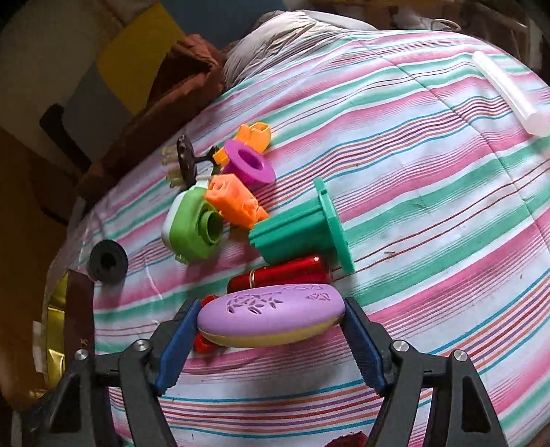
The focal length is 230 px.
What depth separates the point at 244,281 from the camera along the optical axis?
14.9 cm

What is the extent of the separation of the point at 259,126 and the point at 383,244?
0.578 ft

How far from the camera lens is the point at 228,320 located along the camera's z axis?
0.290 ft

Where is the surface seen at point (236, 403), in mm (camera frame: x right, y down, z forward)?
(-28, 133, 127)

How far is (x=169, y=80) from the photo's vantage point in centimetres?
41.9

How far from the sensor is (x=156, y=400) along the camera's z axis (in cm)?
4.6

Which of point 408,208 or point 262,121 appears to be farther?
point 262,121

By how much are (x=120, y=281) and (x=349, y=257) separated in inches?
11.45

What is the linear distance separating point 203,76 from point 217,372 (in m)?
0.40

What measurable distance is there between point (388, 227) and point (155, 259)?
0.24 m

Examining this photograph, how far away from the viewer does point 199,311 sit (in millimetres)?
101

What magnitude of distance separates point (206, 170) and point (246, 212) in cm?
13.5

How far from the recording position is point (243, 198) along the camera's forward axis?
16.1cm

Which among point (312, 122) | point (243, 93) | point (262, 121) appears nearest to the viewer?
point (312, 122)

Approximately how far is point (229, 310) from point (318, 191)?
9.1cm

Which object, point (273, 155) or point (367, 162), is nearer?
point (367, 162)

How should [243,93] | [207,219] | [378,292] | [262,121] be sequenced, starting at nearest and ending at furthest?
[378,292]
[207,219]
[262,121]
[243,93]

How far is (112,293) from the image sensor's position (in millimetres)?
247

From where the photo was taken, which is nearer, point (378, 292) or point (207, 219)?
point (378, 292)

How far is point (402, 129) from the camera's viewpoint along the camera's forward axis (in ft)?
0.57

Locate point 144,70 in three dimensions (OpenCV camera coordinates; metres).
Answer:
(-0.498, -0.608, 0.617)

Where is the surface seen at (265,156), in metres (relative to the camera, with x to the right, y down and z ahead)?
(-0.009, -0.070, 0.230)

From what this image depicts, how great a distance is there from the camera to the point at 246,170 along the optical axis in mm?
178
